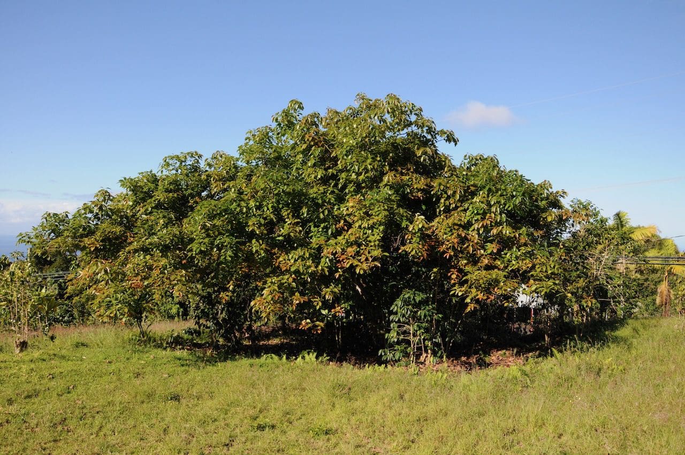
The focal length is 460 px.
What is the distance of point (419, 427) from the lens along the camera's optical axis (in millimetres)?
5465

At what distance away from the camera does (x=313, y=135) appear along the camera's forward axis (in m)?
9.14

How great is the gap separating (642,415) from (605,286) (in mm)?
5310

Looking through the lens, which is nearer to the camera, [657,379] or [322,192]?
[657,379]

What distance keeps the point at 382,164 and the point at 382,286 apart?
2474 mm

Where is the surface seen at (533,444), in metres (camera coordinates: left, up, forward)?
(-2.06, -2.33, 4.93)

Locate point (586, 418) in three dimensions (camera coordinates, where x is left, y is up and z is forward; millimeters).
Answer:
(-2826, -2210, 5301)

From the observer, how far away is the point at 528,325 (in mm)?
12016

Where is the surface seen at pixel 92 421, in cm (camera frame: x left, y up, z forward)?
(312, -243, 573)

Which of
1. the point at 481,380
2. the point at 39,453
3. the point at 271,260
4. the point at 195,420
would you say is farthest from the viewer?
the point at 271,260

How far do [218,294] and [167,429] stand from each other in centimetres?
500

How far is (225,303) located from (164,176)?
315 cm

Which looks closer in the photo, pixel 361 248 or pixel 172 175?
pixel 361 248

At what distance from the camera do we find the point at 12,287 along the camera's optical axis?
905cm

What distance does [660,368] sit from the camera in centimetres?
698

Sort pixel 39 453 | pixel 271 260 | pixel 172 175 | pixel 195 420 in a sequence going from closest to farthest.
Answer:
1. pixel 39 453
2. pixel 195 420
3. pixel 271 260
4. pixel 172 175

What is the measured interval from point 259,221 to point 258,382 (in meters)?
2.72

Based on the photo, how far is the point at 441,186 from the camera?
8.45m

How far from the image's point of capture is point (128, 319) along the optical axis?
337 inches

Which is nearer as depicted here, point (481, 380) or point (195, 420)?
point (195, 420)

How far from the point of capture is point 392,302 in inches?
374

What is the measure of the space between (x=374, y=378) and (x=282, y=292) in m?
2.21

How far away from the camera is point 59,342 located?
9898 mm
